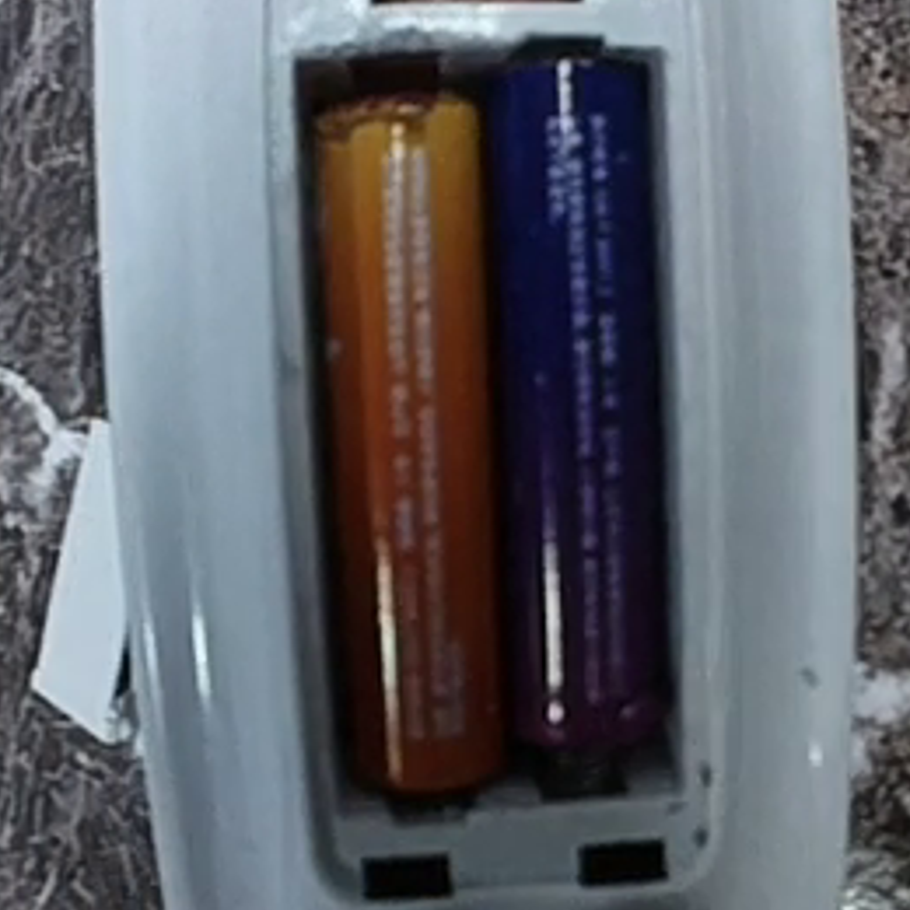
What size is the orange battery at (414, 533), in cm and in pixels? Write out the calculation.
Physical span ≈ 4.2 cm
Edges: (396, 100), (425, 796)
Span in pixels = √((425 - 396)² + (796 - 100)²) = 697 px
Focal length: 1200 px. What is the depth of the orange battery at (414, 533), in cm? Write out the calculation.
Depth = focal length × physical span / span in pixels = 1200 × 4.2 / 697 = 7.2 cm
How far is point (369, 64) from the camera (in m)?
0.067
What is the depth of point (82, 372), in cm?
24.1
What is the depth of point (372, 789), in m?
0.073
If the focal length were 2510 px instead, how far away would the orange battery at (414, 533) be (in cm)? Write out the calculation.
Depth = focal length × physical span / span in pixels = 2510 × 4.2 / 697 = 15.1 cm
